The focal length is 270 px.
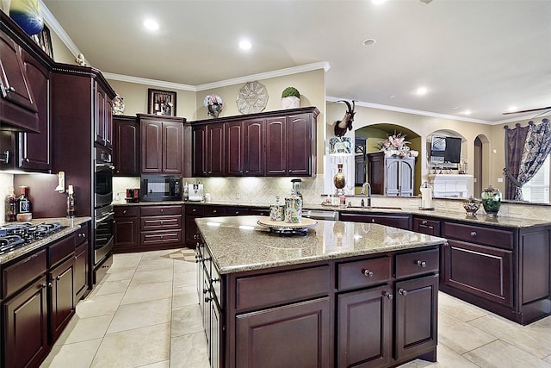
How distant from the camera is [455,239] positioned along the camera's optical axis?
118 inches

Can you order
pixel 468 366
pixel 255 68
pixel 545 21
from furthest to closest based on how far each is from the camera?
pixel 255 68
pixel 545 21
pixel 468 366

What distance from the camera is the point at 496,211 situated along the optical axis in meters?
3.03

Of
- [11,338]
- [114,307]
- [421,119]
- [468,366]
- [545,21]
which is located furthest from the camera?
[421,119]

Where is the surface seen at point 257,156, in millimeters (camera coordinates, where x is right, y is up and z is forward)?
(-321, 500, 4824)

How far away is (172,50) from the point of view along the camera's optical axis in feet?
13.5

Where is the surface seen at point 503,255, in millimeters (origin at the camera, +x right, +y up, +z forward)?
(2199, -690, 2564)

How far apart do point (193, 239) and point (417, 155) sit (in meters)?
6.22

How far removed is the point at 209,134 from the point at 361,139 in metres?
4.01

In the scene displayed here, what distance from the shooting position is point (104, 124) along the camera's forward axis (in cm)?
345

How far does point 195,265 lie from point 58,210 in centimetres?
197

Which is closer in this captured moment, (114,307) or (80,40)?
(114,307)

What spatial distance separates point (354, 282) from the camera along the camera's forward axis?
1587 mm

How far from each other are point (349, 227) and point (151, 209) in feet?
12.8

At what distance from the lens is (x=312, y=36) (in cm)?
368

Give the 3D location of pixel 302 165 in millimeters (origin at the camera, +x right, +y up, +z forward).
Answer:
(453, 302, 4438)

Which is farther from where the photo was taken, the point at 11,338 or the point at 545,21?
the point at 545,21

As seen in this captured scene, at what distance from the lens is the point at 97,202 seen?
3191mm

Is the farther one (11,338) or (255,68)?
(255,68)

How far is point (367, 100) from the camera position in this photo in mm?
6484

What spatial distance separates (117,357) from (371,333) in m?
1.86

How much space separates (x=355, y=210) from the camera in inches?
157

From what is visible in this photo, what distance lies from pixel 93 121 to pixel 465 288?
4562 mm
